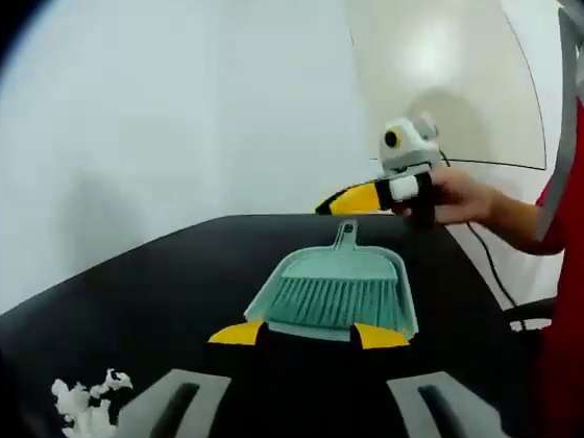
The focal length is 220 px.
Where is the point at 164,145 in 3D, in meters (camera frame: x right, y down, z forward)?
(-0.391, -0.221, 0.562)

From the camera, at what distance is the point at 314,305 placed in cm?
19.3

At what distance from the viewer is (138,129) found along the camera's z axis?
1.537 feet

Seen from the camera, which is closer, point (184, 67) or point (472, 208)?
point (472, 208)

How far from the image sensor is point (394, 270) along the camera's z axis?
20.7 cm

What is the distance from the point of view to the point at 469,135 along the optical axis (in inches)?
16.34

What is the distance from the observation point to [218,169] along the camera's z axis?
30.77 inches

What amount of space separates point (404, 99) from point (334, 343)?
0.591 meters

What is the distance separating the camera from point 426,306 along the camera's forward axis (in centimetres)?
16.9

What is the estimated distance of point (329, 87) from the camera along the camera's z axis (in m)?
0.550

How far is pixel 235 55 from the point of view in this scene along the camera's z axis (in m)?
0.638

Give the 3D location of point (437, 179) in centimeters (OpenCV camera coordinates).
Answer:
(18.3, -5.1, 23.3)

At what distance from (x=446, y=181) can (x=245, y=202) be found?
2.114ft

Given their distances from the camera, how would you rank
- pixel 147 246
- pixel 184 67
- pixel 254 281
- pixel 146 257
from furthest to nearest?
pixel 184 67
pixel 147 246
pixel 146 257
pixel 254 281

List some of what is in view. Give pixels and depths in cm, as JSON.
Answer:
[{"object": "black worktop", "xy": [136, 311], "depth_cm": 20.2}, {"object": "teal dustpan", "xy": [337, 298], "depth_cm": 19.3}]

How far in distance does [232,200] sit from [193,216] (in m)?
0.158

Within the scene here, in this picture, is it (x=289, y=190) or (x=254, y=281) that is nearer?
(x=254, y=281)

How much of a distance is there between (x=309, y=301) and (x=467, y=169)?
0.554m
